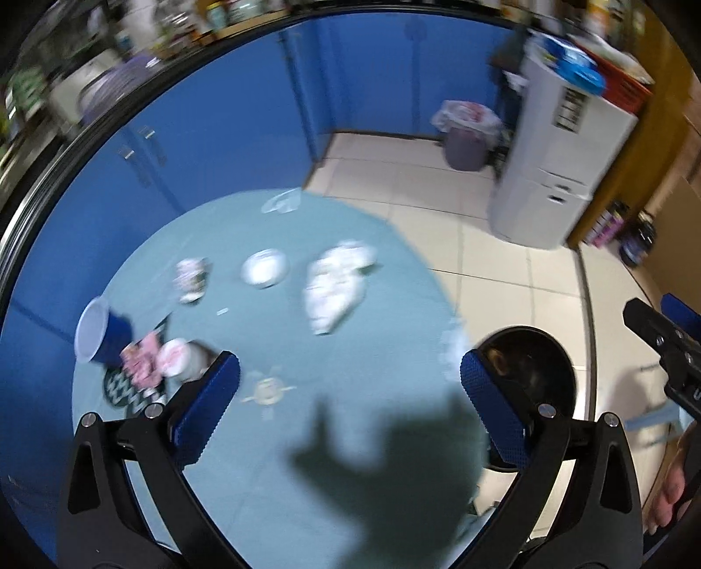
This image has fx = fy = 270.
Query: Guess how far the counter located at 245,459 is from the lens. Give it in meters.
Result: The camera is 0.186 meters from the counter located at 245,459.
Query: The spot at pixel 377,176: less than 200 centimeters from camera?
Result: yes
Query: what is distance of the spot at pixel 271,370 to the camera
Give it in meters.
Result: 0.225 meters or so.
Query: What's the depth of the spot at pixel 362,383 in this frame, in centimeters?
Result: Maybe 21.1 centimeters.
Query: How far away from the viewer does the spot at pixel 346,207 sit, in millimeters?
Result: 313 millimeters from the camera.
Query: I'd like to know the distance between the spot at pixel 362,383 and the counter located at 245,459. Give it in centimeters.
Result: About 12.7 centimeters, straight-line.
